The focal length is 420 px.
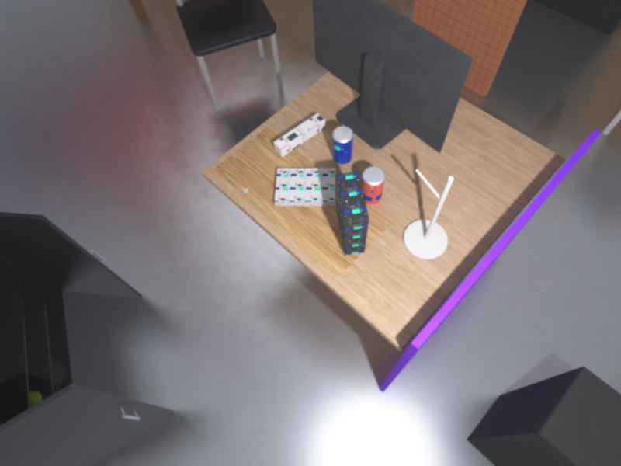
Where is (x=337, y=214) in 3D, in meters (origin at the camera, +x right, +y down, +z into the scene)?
(0.084, -0.057, 1.332)

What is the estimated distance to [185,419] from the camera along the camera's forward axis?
68.29 inches

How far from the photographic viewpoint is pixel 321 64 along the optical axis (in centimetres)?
151.4

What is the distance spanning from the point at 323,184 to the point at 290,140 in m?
0.198

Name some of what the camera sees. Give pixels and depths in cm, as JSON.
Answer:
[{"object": "monitor", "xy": [389, 71], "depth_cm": 125.8}, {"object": "can", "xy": [372, 184], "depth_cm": 124.1}, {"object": "box", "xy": [352, 213], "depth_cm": 110.1}]

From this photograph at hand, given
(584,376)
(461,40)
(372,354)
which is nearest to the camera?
(584,376)

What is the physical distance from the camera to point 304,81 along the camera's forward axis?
256.6cm

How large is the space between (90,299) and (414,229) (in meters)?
1.559

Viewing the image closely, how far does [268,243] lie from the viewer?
208.0 centimetres

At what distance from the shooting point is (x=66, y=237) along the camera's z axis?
1430mm

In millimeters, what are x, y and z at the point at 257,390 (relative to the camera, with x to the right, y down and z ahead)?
(-222, 655, 1771)

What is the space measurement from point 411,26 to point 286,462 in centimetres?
156.1

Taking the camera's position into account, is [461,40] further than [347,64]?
Yes

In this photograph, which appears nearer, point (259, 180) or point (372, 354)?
point (259, 180)

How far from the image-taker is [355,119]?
150.1cm

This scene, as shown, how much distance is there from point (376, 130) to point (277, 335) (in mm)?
974

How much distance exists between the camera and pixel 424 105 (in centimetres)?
123.3

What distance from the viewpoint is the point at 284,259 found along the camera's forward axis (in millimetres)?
2036
